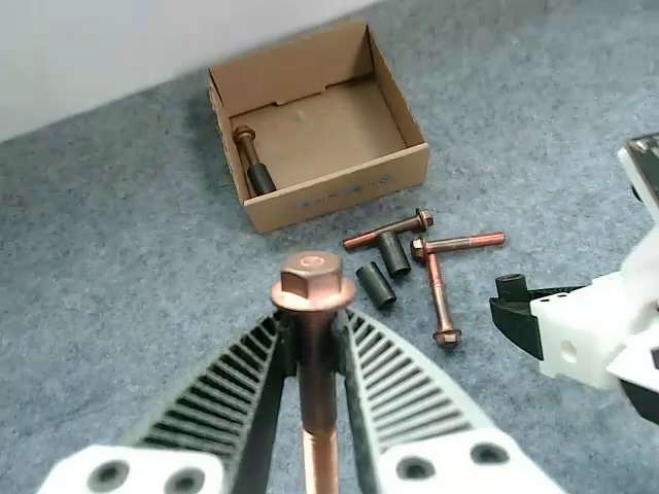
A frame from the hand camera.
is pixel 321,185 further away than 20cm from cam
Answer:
yes
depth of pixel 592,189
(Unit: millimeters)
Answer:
388mm or so.
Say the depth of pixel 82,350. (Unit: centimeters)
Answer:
It's about 36.9cm away.
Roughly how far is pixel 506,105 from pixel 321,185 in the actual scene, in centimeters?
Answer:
Straight line: 20.3cm.
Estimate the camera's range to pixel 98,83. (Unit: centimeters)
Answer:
Approximately 46.6cm.
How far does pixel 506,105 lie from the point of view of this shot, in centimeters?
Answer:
I'd estimate 43.4cm.
